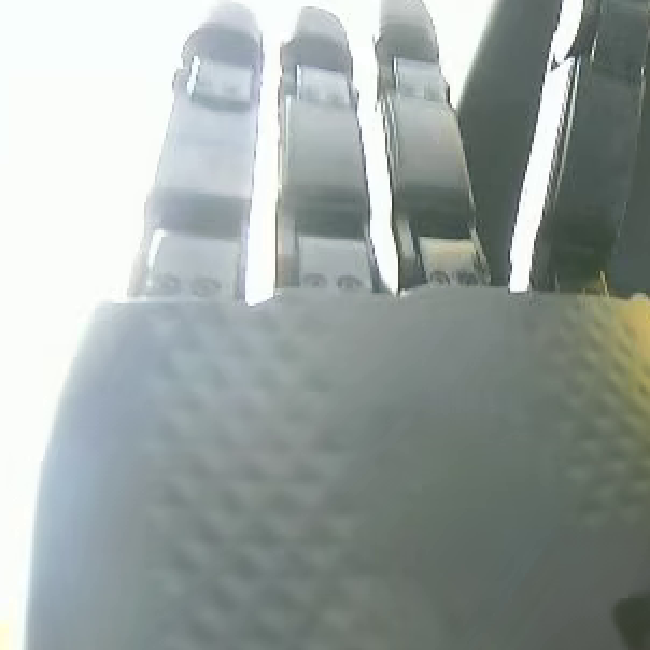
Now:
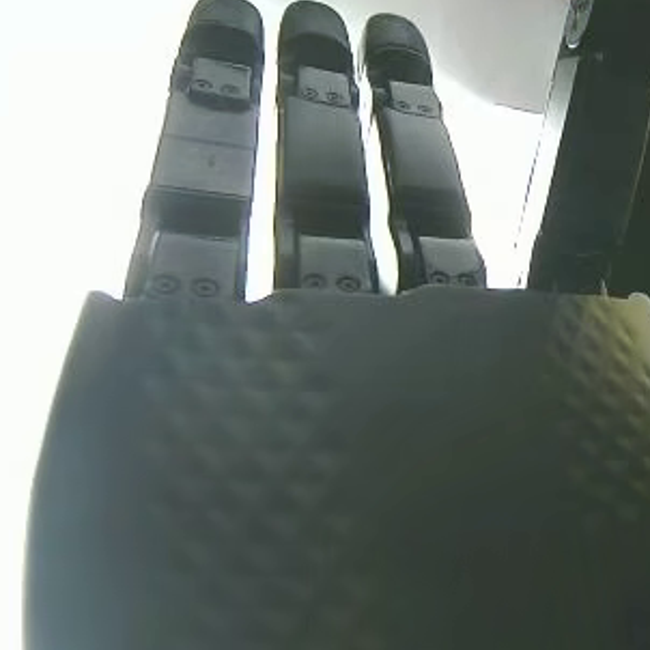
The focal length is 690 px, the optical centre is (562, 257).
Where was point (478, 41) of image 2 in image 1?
out of view
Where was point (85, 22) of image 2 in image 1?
out of view
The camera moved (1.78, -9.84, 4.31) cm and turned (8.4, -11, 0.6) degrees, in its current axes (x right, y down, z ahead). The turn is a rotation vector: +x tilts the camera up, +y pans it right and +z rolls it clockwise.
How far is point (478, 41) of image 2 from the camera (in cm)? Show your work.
Match in image 1: out of view, so can't triangulate
Estimated depth ≈ 41.6 cm
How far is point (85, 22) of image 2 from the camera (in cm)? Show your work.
Match in image 1: out of view, so can't triangulate
Estimated depth ≈ 26.1 cm
